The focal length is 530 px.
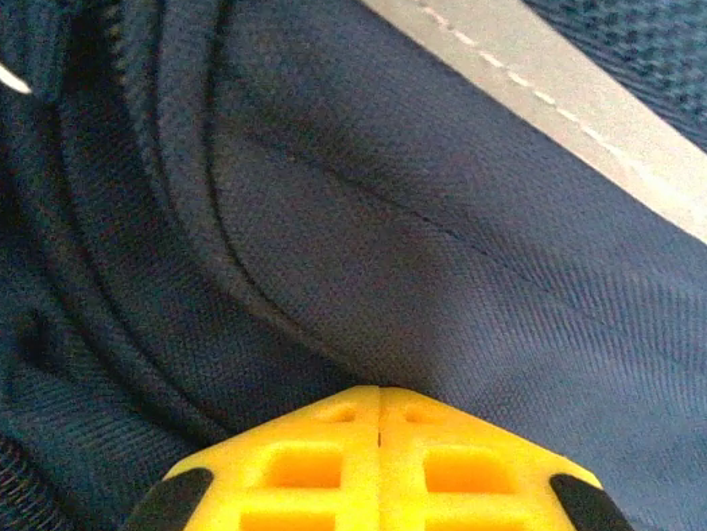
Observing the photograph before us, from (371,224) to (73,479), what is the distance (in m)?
0.070

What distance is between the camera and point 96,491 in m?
0.097

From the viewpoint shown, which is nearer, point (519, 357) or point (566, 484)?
point (566, 484)

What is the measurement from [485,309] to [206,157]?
0.049 m

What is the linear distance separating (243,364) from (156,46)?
5.5cm

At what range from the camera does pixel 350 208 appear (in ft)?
0.265

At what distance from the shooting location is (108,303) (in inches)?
3.70

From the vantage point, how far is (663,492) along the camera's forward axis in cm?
10.6

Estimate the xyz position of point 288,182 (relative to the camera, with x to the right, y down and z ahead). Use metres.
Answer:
(-0.010, -0.012, 0.079)

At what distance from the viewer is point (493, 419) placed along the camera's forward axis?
9.3cm

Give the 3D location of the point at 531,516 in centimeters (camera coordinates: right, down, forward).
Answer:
(1.9, 2.7, 5.6)

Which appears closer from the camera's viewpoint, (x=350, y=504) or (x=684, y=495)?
(x=350, y=504)

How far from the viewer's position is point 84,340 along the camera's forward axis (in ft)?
0.321

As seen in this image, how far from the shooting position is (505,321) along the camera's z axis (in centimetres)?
8.5

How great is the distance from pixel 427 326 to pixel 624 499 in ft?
0.199

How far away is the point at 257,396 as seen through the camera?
0.099m

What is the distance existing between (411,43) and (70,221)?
6.3cm

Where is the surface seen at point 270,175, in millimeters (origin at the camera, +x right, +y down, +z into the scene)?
(-12, -13, 79)

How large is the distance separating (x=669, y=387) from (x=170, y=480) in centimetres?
8.4

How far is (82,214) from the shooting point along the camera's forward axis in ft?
0.292
